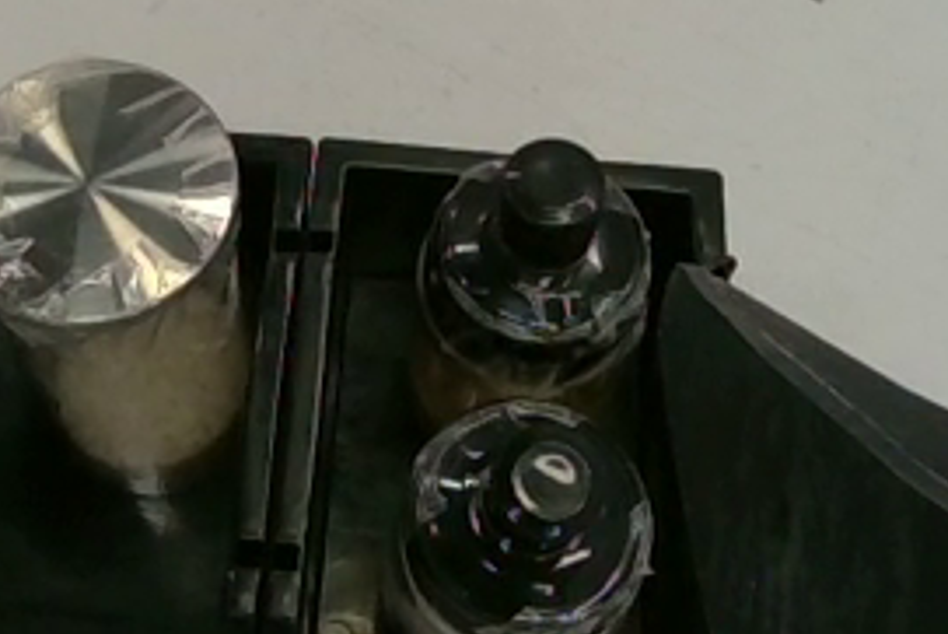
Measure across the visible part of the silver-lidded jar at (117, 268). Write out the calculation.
Physical size ≈ 5.9 cm
Edge pixels: (15, 335), (237, 190)
Apparent size = √((237 − 15)² + (335 − 190)²) = 265 px
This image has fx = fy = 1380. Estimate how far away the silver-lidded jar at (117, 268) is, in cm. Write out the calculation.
Depth = focal length × physical size / apparent size = 1380 × 5.9 / 265 = 30.7 cm
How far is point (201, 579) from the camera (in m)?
0.420
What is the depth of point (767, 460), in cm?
11.7
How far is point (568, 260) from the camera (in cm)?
33.9
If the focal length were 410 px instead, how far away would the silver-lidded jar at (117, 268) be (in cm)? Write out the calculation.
Depth = focal length × physical size / apparent size = 410 × 5.9 / 265 = 9.1 cm
